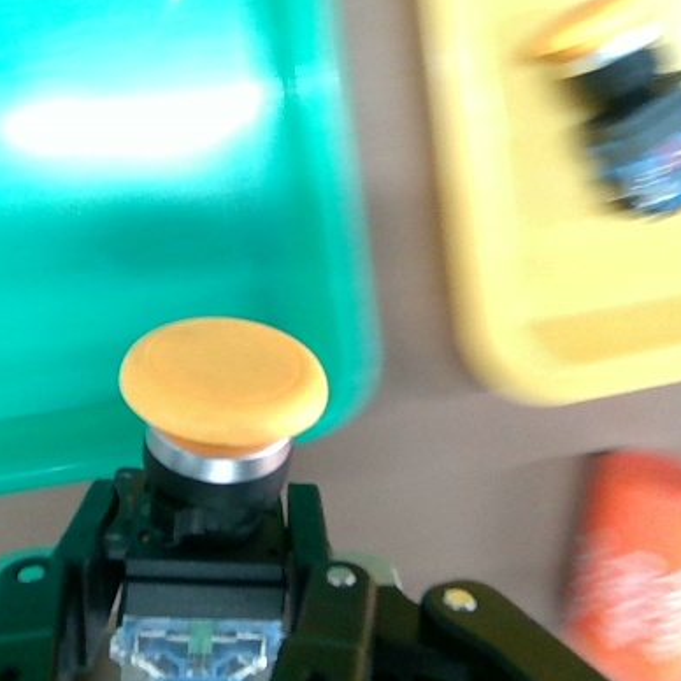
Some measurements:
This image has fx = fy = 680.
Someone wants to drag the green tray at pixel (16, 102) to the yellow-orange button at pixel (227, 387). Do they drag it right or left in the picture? right
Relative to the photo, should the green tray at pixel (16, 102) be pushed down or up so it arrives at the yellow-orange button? down
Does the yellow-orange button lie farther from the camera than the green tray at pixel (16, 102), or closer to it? closer
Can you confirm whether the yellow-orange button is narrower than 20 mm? no
